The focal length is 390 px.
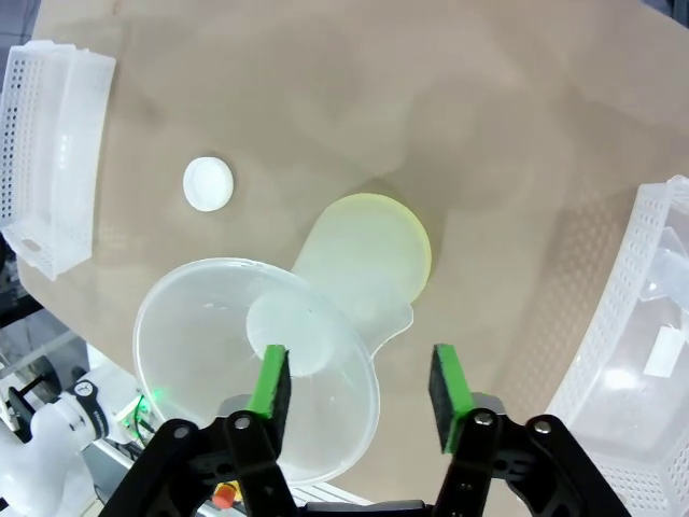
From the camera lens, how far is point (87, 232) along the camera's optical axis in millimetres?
435

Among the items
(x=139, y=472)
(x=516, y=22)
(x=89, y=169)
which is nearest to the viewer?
(x=139, y=472)

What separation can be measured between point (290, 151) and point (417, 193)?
0.117 meters

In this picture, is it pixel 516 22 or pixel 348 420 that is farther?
pixel 516 22

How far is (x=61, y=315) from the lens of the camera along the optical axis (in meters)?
0.529

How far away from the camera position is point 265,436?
93 mm

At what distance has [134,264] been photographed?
1.417 feet

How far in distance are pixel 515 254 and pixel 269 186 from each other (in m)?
0.222

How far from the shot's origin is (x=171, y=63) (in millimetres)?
342

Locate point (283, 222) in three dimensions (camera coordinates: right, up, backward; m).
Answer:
(-0.060, 0.040, -0.353)

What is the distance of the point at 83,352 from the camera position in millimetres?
2019

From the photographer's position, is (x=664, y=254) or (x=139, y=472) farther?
(x=664, y=254)

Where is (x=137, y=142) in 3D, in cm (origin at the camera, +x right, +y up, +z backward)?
(-23.9, 13.9, -38.2)

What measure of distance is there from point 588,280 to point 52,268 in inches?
23.34

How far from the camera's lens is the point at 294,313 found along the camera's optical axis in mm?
178

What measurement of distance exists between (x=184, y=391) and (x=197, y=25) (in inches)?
13.80

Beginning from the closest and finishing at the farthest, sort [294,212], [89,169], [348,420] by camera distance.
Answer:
[348,420] → [294,212] → [89,169]

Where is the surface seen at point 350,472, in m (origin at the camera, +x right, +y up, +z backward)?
(0.002, -0.242, -0.415)

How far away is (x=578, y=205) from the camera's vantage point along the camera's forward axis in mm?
271

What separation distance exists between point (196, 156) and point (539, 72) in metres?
0.324

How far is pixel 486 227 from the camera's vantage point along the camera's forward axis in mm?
300

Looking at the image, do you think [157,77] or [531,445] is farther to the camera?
[157,77]

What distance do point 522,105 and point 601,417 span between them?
0.981 feet
